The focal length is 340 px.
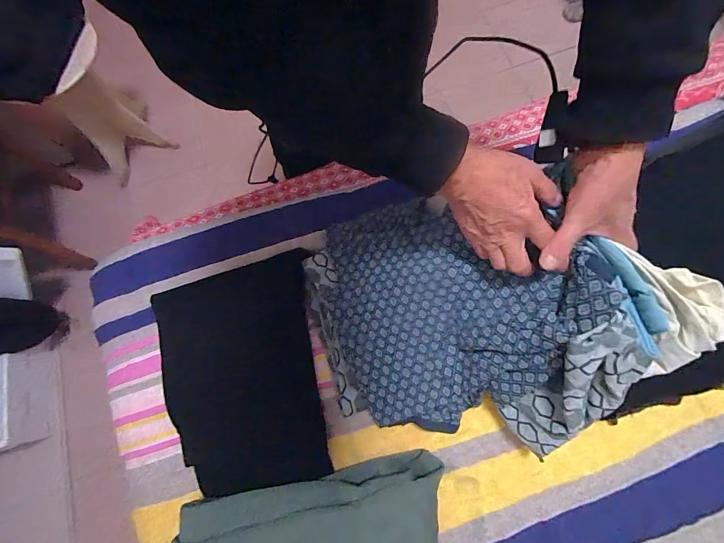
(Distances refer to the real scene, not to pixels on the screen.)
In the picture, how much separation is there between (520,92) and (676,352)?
1.364 meters

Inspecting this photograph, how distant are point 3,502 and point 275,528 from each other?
972 mm

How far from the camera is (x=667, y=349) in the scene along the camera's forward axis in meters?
0.374

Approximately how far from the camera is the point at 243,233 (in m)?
0.604

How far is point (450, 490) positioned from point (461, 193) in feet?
1.371

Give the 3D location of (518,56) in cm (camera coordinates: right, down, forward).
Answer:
(63.7, -86.9, 137.5)

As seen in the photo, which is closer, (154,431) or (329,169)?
(154,431)

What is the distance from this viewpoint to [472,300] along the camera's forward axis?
1.491 feet

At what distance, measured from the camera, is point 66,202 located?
1.160 metres

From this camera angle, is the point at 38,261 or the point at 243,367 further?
the point at 38,261

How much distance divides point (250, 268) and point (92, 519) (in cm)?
105.6

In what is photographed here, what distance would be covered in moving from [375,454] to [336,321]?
0.686 feet

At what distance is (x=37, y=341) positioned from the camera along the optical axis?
1.010 m

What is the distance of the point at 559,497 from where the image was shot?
47.9 centimetres

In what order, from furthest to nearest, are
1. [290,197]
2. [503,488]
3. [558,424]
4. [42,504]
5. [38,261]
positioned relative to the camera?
[38,261]
[42,504]
[290,197]
[503,488]
[558,424]

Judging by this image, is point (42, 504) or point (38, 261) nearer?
point (42, 504)

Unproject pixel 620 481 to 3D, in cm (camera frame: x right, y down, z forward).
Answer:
(37.4, 30.3, 48.7)

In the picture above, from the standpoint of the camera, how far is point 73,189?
118.2cm

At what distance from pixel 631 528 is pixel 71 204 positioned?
166.7 centimetres

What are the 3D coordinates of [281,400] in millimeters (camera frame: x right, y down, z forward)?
(-128, 205, 536)

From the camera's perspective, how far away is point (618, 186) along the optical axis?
32.4 centimetres

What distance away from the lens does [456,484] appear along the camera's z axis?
19.21 inches

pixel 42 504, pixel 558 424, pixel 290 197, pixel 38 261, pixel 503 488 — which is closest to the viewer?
pixel 558 424
